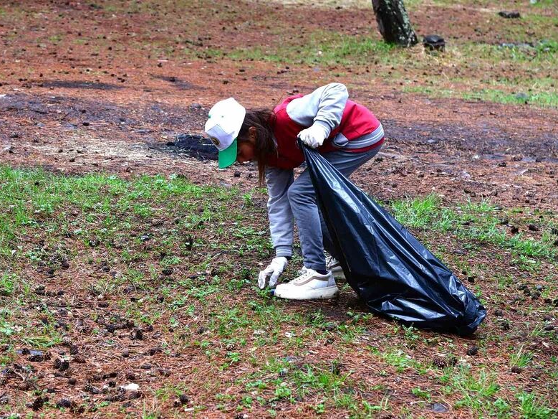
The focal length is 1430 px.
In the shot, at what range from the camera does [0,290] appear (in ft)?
26.6

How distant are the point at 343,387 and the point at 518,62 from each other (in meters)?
22.3

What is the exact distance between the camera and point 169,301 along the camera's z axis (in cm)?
829

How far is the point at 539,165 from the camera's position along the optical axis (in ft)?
49.4

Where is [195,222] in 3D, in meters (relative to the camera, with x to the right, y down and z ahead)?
(-0.62, 0.09, 10.51)

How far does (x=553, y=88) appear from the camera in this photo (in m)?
24.2

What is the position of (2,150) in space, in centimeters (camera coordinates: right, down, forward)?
(-257, -55, 1330)

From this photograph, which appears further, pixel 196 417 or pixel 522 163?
pixel 522 163

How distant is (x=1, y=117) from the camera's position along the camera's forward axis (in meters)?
15.5

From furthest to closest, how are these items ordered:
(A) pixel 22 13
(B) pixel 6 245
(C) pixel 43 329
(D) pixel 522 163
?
(A) pixel 22 13, (D) pixel 522 163, (B) pixel 6 245, (C) pixel 43 329

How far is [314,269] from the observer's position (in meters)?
8.27

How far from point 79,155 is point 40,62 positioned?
9006 millimetres

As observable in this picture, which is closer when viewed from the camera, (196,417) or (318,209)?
(196,417)

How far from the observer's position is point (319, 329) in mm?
7684

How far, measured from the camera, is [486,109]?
2046 centimetres

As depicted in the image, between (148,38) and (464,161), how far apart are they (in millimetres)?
13454

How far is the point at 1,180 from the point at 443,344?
5.06 m

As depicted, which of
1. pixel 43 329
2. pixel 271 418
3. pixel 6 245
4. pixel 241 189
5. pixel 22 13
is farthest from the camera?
pixel 22 13

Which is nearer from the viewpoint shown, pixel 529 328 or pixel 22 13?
pixel 529 328

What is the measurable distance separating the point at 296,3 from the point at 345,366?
29087 millimetres

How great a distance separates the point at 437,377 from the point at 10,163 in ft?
21.6

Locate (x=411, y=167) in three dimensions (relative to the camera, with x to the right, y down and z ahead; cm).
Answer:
(134, -42, 1442)

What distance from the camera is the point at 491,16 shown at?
36.1 meters
